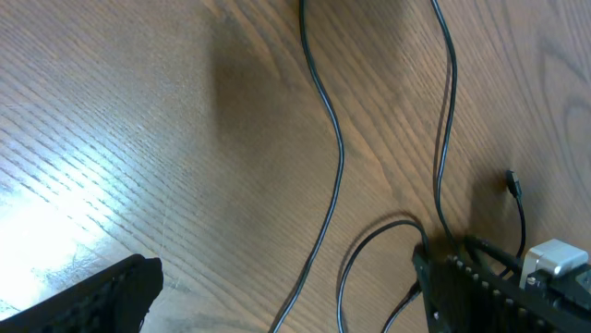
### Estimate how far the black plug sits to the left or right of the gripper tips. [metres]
0.260 m right

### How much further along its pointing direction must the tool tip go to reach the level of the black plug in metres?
0.248 m

